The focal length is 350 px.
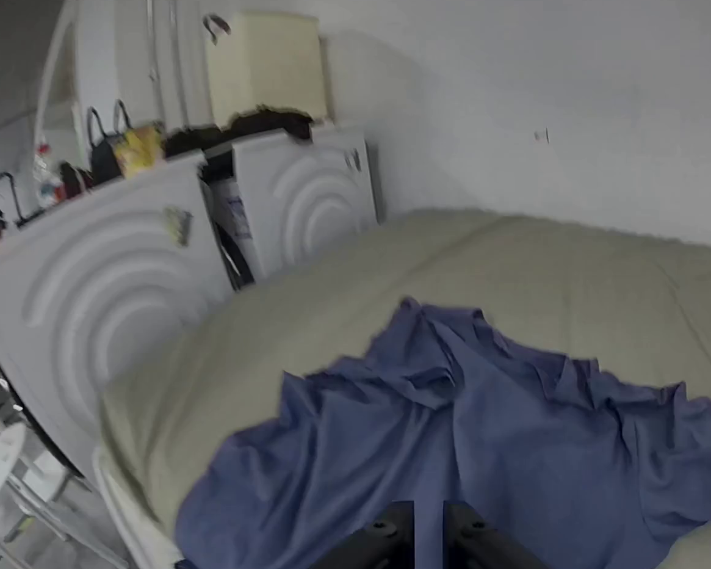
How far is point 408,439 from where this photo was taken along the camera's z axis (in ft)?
1.002

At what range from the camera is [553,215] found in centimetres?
101.7

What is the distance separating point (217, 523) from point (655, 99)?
4.337 feet

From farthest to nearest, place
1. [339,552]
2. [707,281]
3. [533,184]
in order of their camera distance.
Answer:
[533,184]
[707,281]
[339,552]

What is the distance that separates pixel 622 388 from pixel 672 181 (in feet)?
2.969

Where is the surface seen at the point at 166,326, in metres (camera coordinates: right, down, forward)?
(-0.428, 0.074, 0.720)

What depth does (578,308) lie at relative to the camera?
0.460 m

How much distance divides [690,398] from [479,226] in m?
0.723

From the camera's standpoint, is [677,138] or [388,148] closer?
[677,138]

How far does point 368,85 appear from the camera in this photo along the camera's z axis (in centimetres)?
126.3

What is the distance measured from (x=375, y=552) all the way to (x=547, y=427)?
0.940 ft

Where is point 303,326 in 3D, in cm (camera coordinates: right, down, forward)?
(-8.5, 6.6, 56.1)

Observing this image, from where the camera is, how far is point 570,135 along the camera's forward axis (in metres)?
0.891

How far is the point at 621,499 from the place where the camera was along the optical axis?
185 millimetres

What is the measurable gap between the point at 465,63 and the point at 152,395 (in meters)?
1.244

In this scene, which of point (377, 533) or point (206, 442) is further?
point (206, 442)

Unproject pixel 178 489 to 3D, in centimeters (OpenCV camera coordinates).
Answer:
(-20.5, 20.6, 30.6)

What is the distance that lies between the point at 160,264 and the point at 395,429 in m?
0.633

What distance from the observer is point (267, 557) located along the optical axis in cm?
22.0

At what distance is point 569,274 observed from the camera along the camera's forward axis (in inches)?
22.49

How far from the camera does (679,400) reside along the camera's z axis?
0.240 metres

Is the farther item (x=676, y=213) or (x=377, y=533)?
(x=676, y=213)

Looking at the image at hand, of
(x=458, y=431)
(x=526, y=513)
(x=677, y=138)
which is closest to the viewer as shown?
(x=526, y=513)
